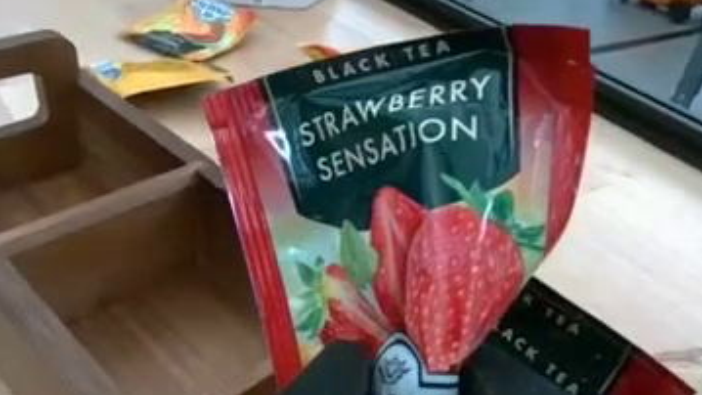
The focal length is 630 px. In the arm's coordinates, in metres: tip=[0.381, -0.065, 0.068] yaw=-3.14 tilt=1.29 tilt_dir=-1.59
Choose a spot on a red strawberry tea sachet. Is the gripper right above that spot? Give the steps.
Red strawberry tea sachet: pixel (411, 263)
Going straight down, the gripper lands at: (405, 353)
Gap right in the image ≈ -0.002 m
Gap up in the image ≈ 0.000 m
Image right, in the arm's axes = (cos(yaw), sin(yaw)) = (cos(-3.14), sin(-3.14)) = (-1.000, -0.002)
Image up, in the arm's axes = (-sin(yaw), cos(yaw)) = (0.002, -1.000)
Move = gap right × image right + gap up × image up = -0.002 × (-1.000, -0.002) + 0.000 × (0.002, -1.000) = (0.002, 0.000) m
New position = tip + move = (0.381, -0.065) + (0.002, 0.000) = (0.383, -0.065) m
Distance to move = √(0.002² + 0.000²) = 0.002 m
Lined up (within 0.02 m)? 0.002 < 0.02, so yes
